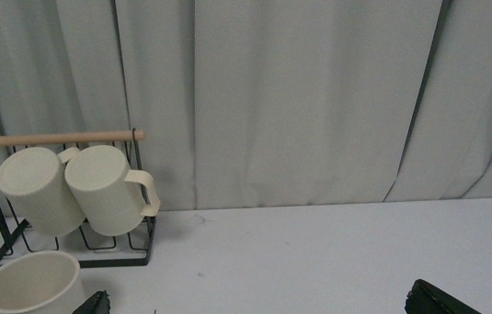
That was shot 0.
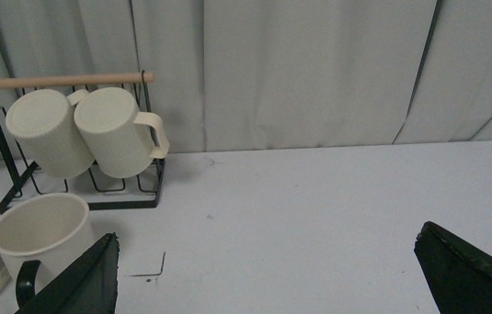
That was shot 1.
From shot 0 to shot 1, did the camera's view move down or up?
down
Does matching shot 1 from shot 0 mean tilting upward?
no
